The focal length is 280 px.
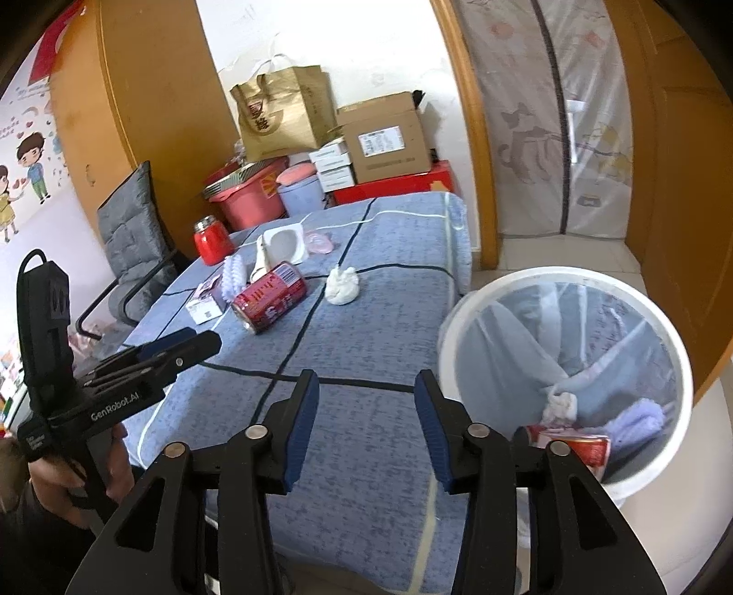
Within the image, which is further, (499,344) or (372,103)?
(372,103)

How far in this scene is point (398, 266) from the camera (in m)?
0.331

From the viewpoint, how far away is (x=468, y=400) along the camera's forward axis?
0.210 meters

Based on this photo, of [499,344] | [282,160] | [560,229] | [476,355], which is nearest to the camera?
[476,355]

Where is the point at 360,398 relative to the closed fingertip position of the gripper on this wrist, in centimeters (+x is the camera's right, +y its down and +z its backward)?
(-0.4, 3.3, -7.8)

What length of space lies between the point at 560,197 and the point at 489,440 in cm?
142.3

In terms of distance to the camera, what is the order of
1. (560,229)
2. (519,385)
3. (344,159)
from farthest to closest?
(560,229), (344,159), (519,385)

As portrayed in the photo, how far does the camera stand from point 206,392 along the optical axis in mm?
257

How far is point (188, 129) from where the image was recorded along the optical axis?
0.765 meters

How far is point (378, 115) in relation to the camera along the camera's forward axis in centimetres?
69.8

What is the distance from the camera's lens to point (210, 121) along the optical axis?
2.807ft

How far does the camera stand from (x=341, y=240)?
1.472 feet

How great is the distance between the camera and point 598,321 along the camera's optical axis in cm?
24.0

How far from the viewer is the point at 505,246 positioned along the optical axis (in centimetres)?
120.5

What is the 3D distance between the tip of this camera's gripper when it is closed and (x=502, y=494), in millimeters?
86

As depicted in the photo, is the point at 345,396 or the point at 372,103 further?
the point at 372,103

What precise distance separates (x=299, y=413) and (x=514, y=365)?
296mm

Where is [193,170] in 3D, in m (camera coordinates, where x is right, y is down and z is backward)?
(-0.649, -0.520, -0.832)

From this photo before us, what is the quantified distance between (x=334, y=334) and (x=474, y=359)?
0.457ft

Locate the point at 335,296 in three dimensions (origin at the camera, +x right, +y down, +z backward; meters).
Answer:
(-0.031, -0.012, -0.302)

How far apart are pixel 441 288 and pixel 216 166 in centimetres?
109.5

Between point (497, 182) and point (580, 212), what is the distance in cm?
46.7

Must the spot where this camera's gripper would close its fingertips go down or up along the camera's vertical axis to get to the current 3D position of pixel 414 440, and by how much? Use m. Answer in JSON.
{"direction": "down", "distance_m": 0.055}

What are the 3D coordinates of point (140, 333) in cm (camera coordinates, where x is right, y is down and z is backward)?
(-45.0, 5.2, -43.4)

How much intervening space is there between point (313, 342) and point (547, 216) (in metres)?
1.357

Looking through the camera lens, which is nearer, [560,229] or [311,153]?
[311,153]

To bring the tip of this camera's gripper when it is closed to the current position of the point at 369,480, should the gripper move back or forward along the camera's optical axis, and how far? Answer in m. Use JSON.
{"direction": "forward", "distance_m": 0.030}
